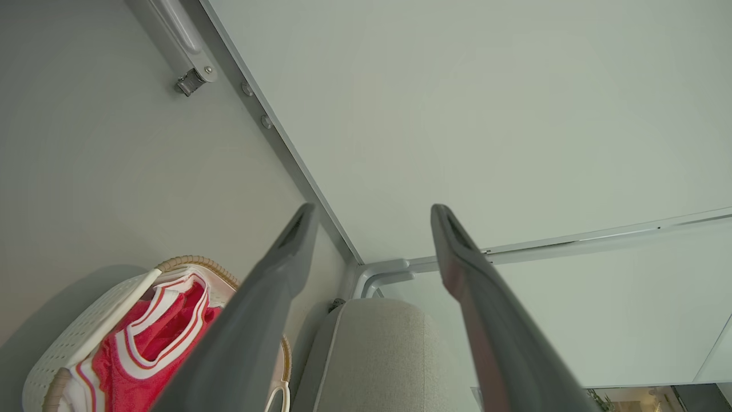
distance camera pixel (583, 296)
~90.7 centimetres
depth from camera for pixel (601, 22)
~49.3 centimetres
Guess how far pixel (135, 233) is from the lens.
~46.0 centimetres
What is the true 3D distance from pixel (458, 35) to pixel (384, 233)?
~57.8 centimetres
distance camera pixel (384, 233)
~93.1 centimetres
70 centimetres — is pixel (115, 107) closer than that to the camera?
yes
